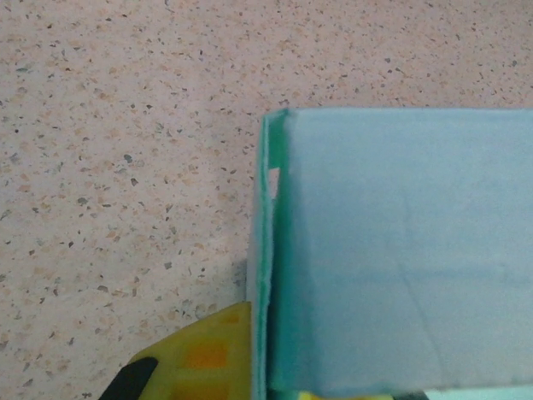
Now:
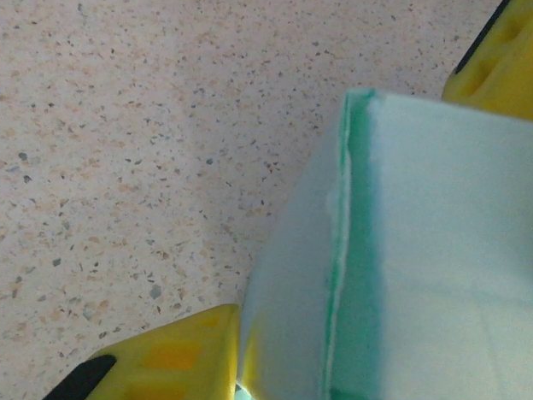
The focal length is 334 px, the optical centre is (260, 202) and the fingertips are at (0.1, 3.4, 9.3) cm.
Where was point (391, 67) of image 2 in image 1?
[455, 89]
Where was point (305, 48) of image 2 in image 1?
[378, 64]
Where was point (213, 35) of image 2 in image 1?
[293, 43]
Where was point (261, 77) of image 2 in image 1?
[340, 92]
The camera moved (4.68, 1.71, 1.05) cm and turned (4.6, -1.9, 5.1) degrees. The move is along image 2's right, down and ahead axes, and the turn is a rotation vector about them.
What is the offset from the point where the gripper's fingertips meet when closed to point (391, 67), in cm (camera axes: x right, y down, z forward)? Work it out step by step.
Same point in image 1: (455, 89)
Lens distortion: small
With the camera's turn undone = (455, 89) rotated by (-4.6, 1.9, -5.1) degrees = (455, 99)
Shift in x = 455 - 391 = 64 px
Pixels from centre = 455 - 260 = 195 px
Depth = (focal length * move right - pixels from centre * move ahead) / shift = (334 * 4.68 - 195 * 1.05) / 64 = (1563.12 - 204.75) / 64 = 1358.37 / 64 = 21.2 cm
Right of the camera: about 8.4 cm
Down from the camera: about -8.7 cm
Offset = (right, down, depth) - fingertips = (8.4, -8.7, 21.2) - (0.1, 3.4, 9.3) = (8.3, -12.1, 11.9) cm
Would the fingertips close on that exact spot? no
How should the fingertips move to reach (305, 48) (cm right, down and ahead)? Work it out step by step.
Same point in image 1: (378, 64)
Lens distortion: small
With the camera's turn undone = (378, 64) rotated by (-4.6, 1.9, -5.1) degrees = (375, 83)
Shift in x = 375 - 305 = 70 px
Pixels from centre = 375 - 260 = 115 px
Depth = (focal length * move right - pixels from centre * move ahead) / shift = (334 * 4.68 - 115 * 1.05) / 70 = (1563.12 - 120.75) / 70 = 1442.37 / 70 = 20.6 cm
Right of the camera = (x - centre x) * depth / focal length = (305 - 260) * 20.6 / 334 = 2.8 cm
Down from the camera = (y - centre y) * depth / focal length = (48 - 202) * 20.6 / 334 = -9.5 cm
Offset = (right, down, depth) - fingertips = (2.8, -9.5, 20.6) - (0.1, 3.4, 9.3) = (2.7, -12.9, 11.3) cm
Would the fingertips close on that exact spot? no
